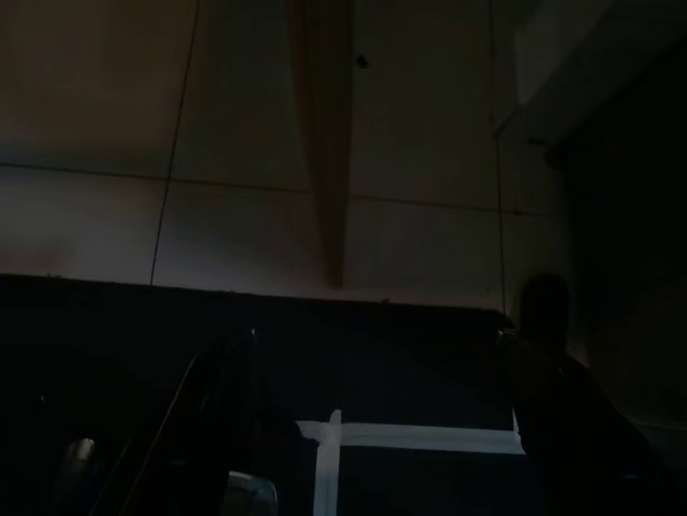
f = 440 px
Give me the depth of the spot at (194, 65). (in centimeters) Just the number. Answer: 69.9
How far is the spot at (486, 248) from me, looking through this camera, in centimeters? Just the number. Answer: 64.9
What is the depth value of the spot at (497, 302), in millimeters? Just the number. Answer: 635
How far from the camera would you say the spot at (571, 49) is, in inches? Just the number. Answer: 21.0
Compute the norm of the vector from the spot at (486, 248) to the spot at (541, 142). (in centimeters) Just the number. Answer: 19.5
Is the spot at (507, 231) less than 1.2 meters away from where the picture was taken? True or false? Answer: True.
